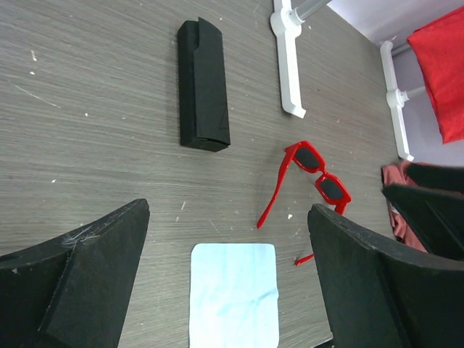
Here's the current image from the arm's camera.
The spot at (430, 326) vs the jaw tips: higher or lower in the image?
lower
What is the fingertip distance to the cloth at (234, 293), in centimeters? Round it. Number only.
23
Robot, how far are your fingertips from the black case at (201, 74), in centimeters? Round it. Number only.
23
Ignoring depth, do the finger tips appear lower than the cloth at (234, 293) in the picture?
no
